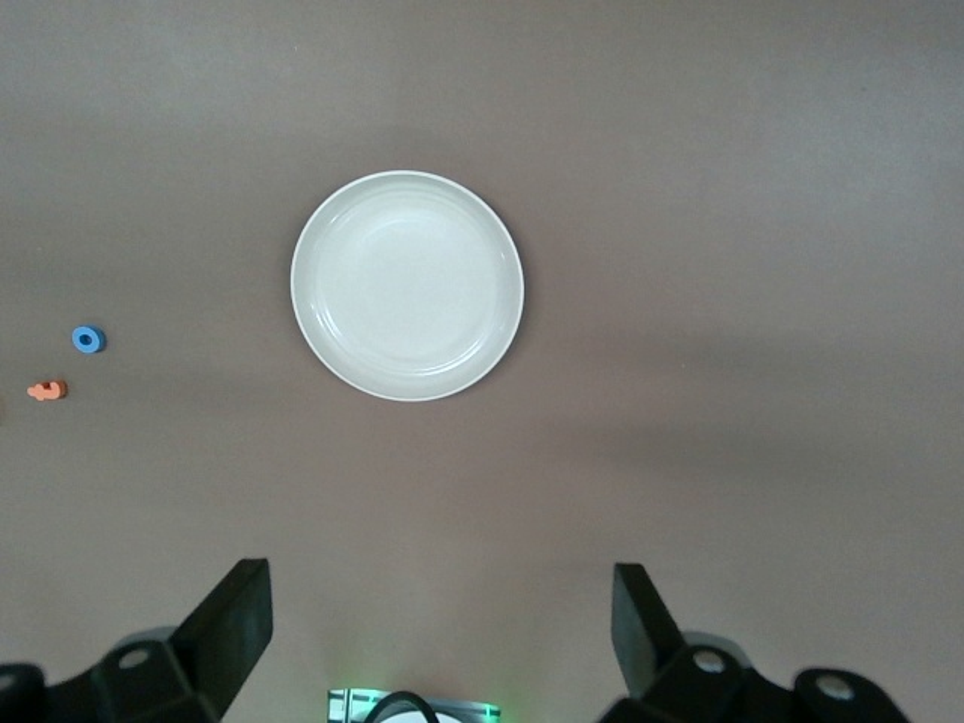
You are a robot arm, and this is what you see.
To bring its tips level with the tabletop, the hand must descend 379 millimetres.
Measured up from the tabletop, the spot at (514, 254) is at 25 millimetres.
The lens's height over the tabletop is 518 millimetres.
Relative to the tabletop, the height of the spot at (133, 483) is 0 millimetres.
